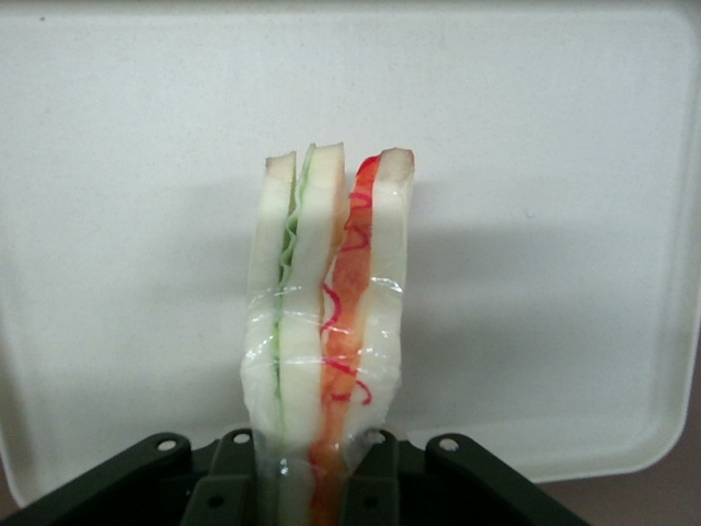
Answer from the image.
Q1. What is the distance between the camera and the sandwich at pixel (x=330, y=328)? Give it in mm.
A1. Depth: 113 millimetres.

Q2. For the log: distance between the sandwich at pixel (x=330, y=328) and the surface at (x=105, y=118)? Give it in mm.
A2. Looks like 158 millimetres.

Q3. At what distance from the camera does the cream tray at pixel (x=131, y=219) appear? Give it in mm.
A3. 204 millimetres, roughly.

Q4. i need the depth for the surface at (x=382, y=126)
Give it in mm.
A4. Approximately 204 millimetres.

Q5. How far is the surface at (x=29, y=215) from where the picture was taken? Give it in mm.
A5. Around 200 millimetres.

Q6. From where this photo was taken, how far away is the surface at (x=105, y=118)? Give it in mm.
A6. Looks like 193 millimetres.

